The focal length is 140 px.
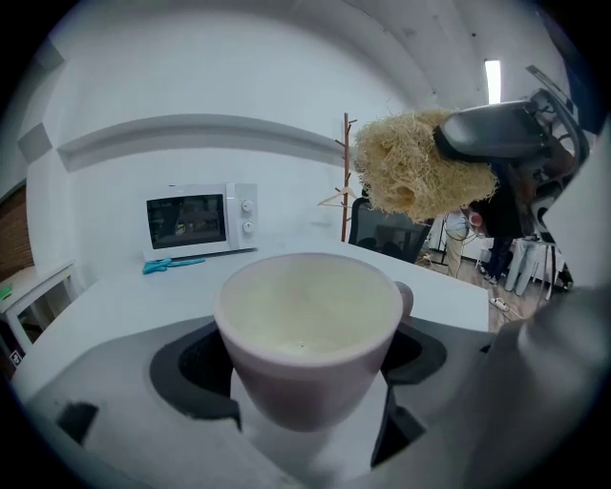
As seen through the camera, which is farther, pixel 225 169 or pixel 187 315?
pixel 225 169

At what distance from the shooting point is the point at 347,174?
104.9cm

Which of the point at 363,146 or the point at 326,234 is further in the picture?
the point at 326,234

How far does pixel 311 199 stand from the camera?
1161 millimetres

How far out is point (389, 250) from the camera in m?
0.71

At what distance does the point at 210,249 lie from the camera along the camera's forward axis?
1.462 feet

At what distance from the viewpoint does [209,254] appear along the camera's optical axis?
477 mm

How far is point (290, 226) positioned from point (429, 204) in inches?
42.25

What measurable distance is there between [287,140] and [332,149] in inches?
17.15

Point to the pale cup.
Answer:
[310,329]

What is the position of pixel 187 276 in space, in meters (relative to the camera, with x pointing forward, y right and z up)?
(0.316, -0.315, -0.090)

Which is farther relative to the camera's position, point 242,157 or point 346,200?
point 346,200

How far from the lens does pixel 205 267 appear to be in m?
0.38

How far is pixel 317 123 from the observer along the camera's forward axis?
0.89m

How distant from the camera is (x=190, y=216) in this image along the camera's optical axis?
1.285 ft

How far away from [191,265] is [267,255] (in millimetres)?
256

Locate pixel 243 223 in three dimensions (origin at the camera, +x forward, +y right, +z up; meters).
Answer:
(0.481, -0.218, 0.070)

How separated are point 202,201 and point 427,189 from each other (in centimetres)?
53.7
